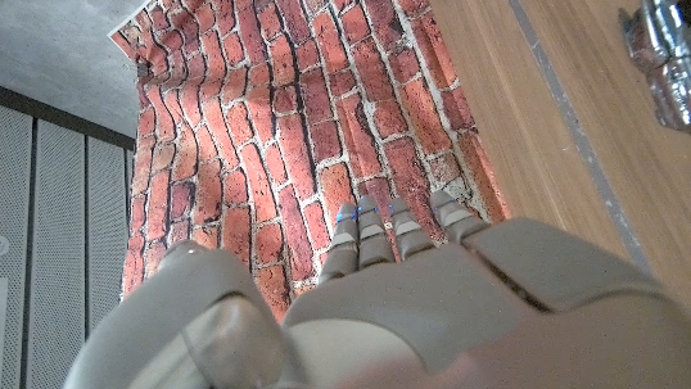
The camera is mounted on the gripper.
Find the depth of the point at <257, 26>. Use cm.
Estimated at 81.4 centimetres.
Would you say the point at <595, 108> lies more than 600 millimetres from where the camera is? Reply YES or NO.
NO
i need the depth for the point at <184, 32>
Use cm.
89.1 centimetres from the camera.
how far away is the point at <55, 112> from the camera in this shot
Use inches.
Somewhere near 48.2 inches.
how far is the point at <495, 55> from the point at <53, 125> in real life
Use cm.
Somewhere around 173.6 centimetres.
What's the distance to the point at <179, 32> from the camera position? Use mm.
About 892 millimetres.
